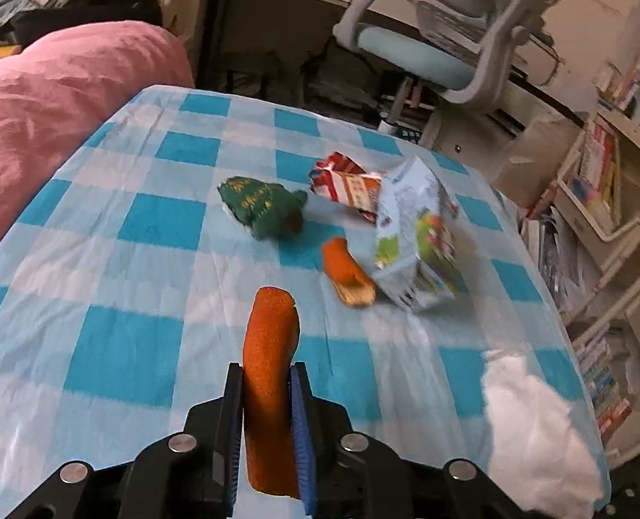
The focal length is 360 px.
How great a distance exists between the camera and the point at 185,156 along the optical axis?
29.3cm

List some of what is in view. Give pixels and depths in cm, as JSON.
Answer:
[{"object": "office chair", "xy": [461, 19], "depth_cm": 61.6}, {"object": "light blue carton", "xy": [417, 235], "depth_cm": 22.9}, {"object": "tabletop", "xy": [126, 325], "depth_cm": 16.5}, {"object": "orange wrapper", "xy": [272, 371], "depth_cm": 11.0}, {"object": "small orange packet", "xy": [345, 269], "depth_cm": 23.6}, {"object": "red-and-white wrapper", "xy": [342, 180], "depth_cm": 29.4}]

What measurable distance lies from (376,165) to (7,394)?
1.287 ft

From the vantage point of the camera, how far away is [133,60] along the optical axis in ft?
1.29

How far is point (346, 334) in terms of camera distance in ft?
0.70

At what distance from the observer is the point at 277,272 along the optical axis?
231mm

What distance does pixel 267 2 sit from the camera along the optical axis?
118.1cm

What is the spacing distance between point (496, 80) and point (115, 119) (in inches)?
28.34

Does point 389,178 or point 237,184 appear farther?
point 389,178

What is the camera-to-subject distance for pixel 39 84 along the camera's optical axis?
0.26m

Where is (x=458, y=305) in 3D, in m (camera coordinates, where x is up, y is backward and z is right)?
(-0.034, -0.270, 0.112)

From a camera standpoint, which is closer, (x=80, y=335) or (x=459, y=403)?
(x=80, y=335)

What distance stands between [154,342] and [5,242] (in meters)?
0.13

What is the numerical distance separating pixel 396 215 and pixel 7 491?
0.29 metres

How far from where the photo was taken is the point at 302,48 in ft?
4.36

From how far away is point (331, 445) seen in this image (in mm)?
78

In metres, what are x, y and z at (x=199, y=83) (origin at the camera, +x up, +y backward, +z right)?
(0.620, -1.077, -0.392)
